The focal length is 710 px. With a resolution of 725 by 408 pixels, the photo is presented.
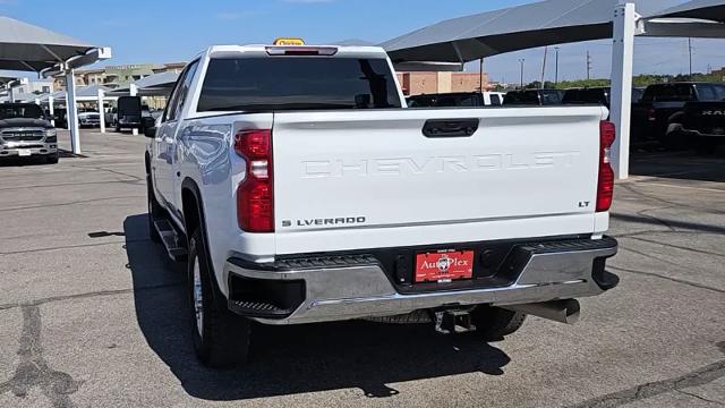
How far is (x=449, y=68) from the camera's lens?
30.7 m

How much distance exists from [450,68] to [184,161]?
26.7 m

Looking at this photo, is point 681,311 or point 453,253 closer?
point 453,253

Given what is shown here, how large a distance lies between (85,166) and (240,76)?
16406 millimetres

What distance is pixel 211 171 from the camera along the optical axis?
3980 millimetres

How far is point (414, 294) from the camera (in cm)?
366

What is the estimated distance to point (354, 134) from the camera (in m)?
3.56

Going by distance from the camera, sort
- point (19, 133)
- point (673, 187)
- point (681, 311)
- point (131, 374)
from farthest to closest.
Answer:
point (19, 133), point (673, 187), point (681, 311), point (131, 374)

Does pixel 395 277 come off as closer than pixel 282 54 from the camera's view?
Yes

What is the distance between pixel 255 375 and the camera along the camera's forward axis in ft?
14.3

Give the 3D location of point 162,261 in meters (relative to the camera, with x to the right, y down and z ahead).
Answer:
(-2.14, 0.61, 7.61)

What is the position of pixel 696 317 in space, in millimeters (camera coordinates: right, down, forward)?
(2559, 873, 5441)

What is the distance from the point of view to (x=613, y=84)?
14.8m

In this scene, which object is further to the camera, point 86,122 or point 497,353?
point 86,122

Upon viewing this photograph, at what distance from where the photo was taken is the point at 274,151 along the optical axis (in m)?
3.44

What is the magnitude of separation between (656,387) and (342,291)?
2.04m

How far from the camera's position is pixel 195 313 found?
15.4 ft

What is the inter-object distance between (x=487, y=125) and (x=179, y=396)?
232cm

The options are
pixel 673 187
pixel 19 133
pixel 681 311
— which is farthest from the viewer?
pixel 19 133

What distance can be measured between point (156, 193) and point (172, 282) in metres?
1.41

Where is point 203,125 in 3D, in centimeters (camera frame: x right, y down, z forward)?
(-98, -48, 435)

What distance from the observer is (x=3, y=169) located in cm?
1977

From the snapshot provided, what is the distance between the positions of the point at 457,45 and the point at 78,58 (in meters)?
13.1
